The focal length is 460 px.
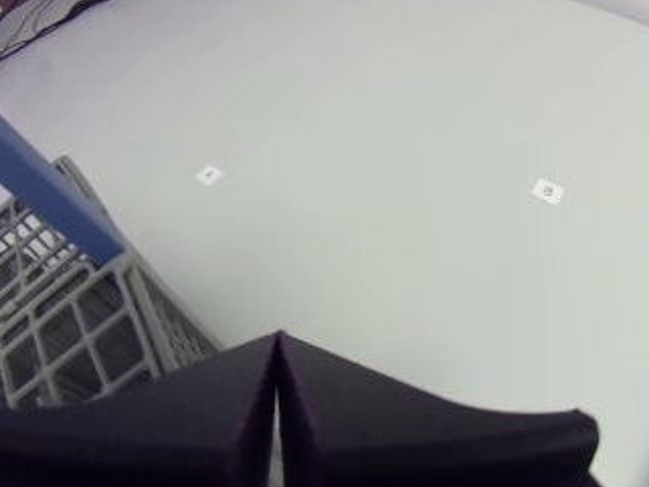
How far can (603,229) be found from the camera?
231 mm

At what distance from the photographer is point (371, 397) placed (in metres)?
0.063

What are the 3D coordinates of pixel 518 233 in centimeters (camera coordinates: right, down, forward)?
(11.0, -0.5, 24.4)

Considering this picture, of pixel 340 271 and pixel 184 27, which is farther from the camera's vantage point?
pixel 184 27

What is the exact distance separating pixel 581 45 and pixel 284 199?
0.948ft

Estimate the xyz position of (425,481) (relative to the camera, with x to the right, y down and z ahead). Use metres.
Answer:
(0.011, 0.024, 0.041)

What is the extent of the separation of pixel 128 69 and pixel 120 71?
13 mm

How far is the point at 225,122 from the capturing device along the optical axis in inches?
14.32

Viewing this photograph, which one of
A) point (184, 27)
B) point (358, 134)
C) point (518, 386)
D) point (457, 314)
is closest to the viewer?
point (518, 386)

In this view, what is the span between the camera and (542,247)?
236 mm

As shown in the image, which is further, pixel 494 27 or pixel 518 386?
pixel 494 27

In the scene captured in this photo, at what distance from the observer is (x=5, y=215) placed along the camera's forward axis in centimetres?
15.9

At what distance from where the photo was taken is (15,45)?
2.408 feet

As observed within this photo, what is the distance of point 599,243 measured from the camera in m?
0.227

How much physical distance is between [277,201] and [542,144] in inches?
7.13

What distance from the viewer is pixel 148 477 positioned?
38 mm

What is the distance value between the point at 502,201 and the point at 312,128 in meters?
0.150
